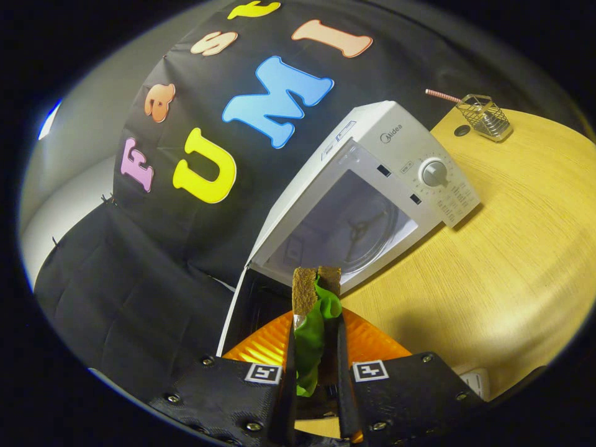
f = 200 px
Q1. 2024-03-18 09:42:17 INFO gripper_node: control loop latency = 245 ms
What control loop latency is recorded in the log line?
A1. 245 ms

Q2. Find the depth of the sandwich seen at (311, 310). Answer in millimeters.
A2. 112 millimeters

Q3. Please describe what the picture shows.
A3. A gripper holds a piece of bread with something green and leafy in front of a microwave on a table, with colourful letters on a black cloth backdrop.

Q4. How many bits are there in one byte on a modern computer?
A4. Eight bits

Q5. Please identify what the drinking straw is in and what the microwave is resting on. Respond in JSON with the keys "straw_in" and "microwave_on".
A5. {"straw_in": "glass", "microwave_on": "table"}

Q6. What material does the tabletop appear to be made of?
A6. Light-coloured wood

